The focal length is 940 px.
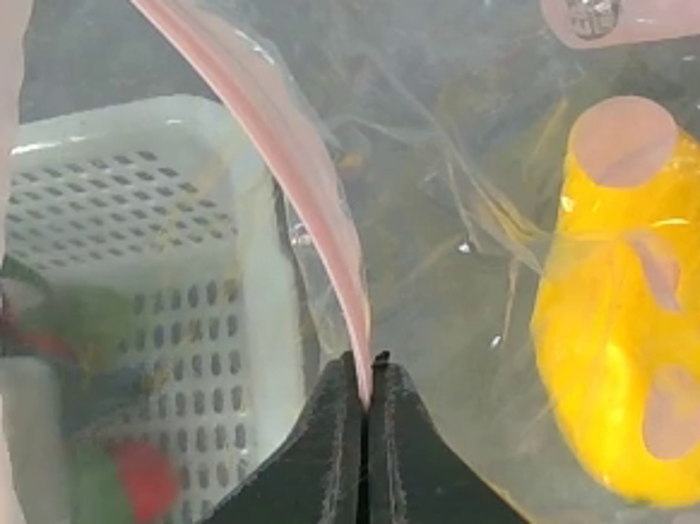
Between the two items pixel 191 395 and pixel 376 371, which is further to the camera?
pixel 191 395

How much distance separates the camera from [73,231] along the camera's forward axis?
0.404 m

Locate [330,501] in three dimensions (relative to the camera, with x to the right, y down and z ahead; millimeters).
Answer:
(-2, 23, 90)

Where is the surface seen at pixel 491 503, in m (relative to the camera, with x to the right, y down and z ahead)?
(0.014, 0.023, 0.089)

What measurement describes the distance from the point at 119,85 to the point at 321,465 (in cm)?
38.9

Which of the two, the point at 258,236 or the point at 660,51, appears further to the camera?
the point at 660,51

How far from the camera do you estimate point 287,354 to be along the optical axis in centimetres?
29.4

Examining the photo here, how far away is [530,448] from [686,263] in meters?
0.114

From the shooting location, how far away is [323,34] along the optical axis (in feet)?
1.337

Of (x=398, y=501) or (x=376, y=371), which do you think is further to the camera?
(x=376, y=371)

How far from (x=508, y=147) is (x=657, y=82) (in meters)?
0.063

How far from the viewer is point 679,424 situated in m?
0.262

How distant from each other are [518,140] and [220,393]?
167 mm

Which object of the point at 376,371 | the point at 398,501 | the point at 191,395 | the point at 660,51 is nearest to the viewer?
the point at 398,501

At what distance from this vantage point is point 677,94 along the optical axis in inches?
14.08

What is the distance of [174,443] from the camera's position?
16.29 inches

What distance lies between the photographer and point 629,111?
0.980 feet

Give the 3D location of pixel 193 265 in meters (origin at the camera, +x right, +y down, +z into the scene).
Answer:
(-0.069, 0.002, 0.420)

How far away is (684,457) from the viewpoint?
0.260 metres

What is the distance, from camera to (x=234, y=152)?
0.313 m

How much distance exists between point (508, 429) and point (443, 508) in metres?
0.288

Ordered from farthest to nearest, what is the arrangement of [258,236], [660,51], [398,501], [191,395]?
1. [191,395]
2. [660,51]
3. [258,236]
4. [398,501]
